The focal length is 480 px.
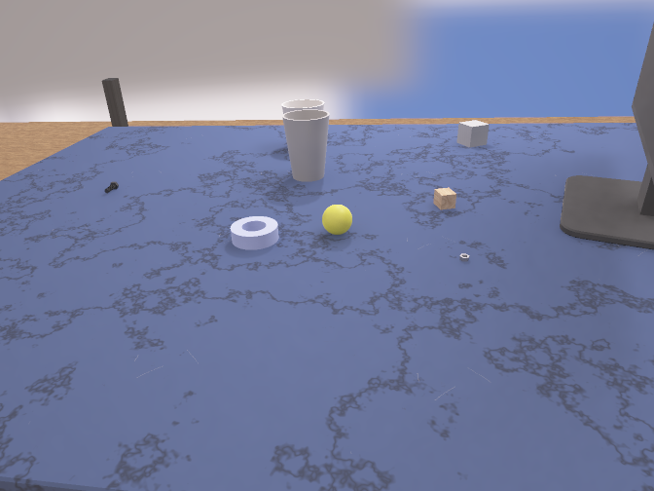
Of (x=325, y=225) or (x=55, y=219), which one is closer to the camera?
(x=325, y=225)

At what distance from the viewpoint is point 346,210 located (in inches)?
24.65

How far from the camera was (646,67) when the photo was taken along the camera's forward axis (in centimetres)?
78.3

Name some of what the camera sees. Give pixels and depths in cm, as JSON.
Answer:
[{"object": "block", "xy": [445, 198], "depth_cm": 69.9}, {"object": "ball", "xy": [337, 219], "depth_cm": 61.8}]

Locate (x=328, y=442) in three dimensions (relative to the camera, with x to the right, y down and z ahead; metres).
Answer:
(0.001, 0.141, 0.348)

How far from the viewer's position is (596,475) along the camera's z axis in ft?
1.060

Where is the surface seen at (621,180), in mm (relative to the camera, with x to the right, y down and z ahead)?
(450, -99, 761)

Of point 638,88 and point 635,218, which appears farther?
point 638,88

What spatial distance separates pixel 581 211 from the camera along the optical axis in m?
0.664

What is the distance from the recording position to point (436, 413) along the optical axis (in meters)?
0.371

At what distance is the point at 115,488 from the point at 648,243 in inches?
23.87

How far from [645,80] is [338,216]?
0.543m

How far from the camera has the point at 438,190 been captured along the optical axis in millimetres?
713

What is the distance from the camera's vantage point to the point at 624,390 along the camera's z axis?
15.35 inches

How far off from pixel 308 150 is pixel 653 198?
48.2 cm

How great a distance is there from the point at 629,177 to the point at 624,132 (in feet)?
0.950

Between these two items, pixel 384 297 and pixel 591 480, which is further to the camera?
pixel 384 297

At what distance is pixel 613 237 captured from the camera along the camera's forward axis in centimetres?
59.9
